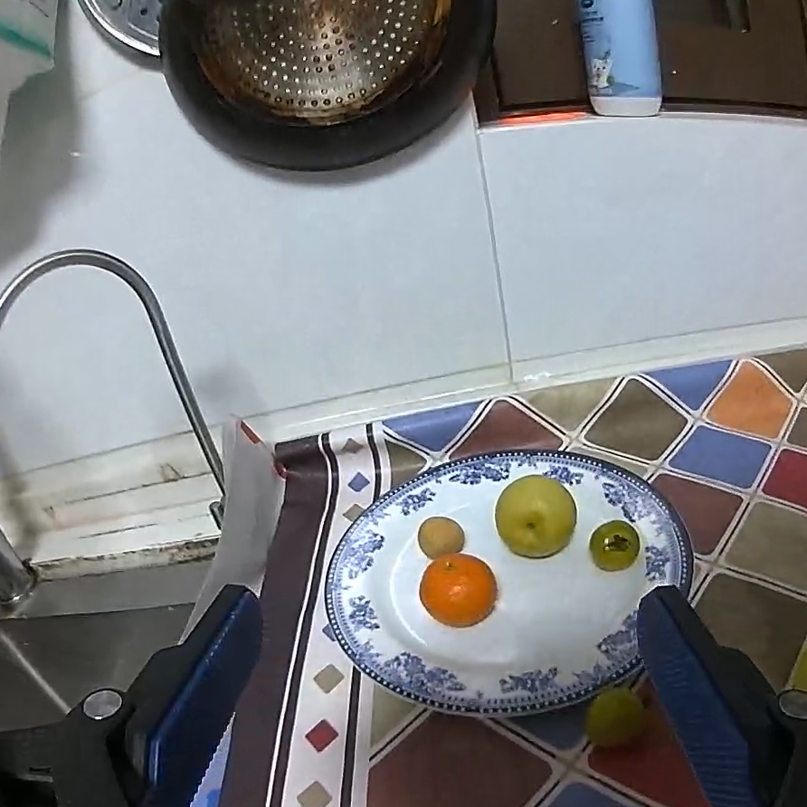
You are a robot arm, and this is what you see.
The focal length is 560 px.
**Question:** To tow the smooth yellow-green apple toward the nearer side edge of the picture, do you pull it left?
**Answer:** no

**Question:** If a slot were cut just big enough for the smooth yellow-green apple to pass through lying flat, could the round blue-rimmed china plate at 366,553 also pass through it?
**Answer:** no

**Question:** Compared with panning right, does panning the camera left carry more or less chance of the smooth yellow-green apple blocking the middle of the view?
**Answer:** less

